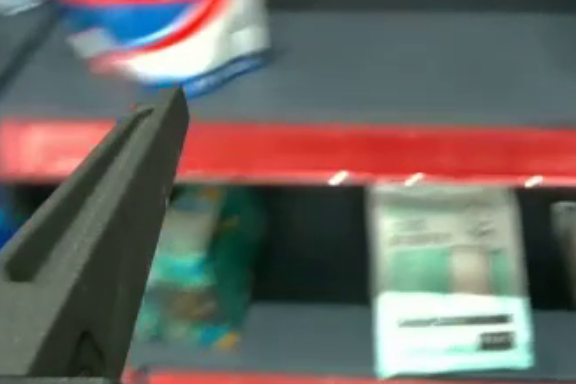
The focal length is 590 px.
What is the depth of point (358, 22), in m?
0.48
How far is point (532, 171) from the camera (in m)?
0.40
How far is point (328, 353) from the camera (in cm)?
65.8
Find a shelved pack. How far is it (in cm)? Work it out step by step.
Pixel: (446, 231)
Edge pixels: (371, 281), (523, 274)
Apparent size = sqrt((523 - 371)**2 + (281 - 274)**2) = 152 px
Physical size ~ 17.3 cm
Depth = focal length * physical size / apparent size = 590 * 17.3 / 152 = 67.2 cm
